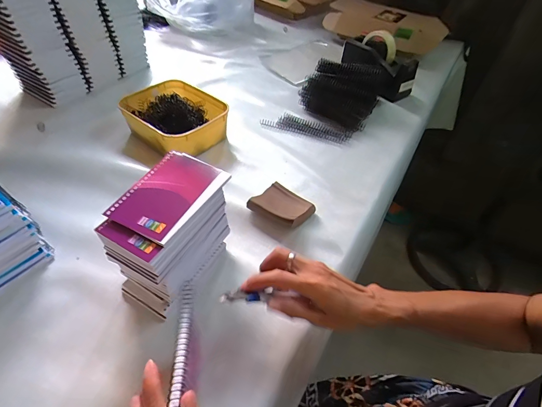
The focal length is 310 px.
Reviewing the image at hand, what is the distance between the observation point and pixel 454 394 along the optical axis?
1.386 feet

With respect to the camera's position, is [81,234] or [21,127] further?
[21,127]

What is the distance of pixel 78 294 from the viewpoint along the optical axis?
16.39 inches

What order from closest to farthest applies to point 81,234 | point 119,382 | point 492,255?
point 119,382, point 81,234, point 492,255

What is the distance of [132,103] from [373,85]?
56.0cm

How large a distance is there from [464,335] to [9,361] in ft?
1.73

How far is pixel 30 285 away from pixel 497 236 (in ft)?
5.37

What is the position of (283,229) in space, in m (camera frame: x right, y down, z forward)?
(0.020, 0.041, 0.485)

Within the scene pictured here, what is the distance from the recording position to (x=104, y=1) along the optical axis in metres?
0.73

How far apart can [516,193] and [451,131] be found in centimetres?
50.0

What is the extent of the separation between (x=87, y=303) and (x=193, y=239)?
0.578ft

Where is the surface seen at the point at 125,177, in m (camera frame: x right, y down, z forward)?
(-0.262, -0.046, 0.557)

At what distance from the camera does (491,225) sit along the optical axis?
4.397ft

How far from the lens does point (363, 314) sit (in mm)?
330

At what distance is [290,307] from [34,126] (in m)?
0.69

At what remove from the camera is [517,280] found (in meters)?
1.42

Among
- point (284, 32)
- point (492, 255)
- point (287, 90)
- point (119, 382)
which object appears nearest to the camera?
point (119, 382)

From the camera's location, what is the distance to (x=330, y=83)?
2.417ft

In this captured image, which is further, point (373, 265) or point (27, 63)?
point (373, 265)

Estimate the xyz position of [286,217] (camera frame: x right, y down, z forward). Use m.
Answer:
(0.025, 0.022, 0.484)

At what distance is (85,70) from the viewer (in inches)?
29.64

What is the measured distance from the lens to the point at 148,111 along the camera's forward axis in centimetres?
64.5

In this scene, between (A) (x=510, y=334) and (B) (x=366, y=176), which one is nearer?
(A) (x=510, y=334)
